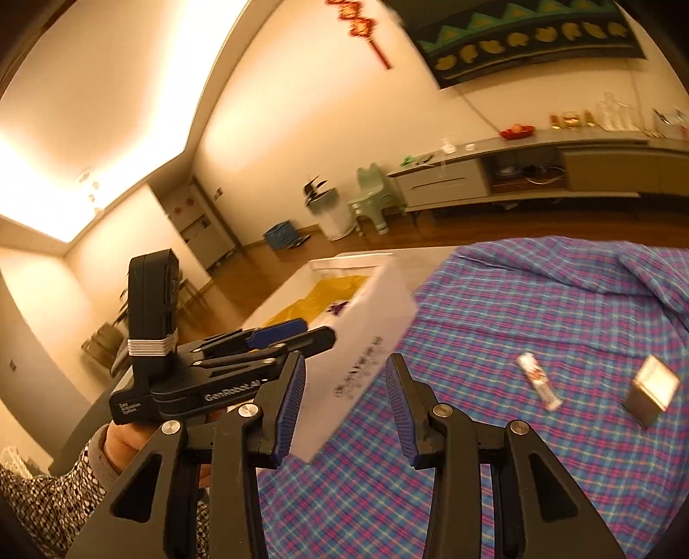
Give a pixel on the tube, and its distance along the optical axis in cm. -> (538, 381), 22 centimetres
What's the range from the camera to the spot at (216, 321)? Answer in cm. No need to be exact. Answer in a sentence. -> The spot at (216, 321) is at a depth of 256 centimetres.
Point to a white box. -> (370, 344)
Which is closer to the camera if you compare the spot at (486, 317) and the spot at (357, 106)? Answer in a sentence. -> Out of the spot at (486, 317) and the spot at (357, 106), closest to the camera is the spot at (486, 317).
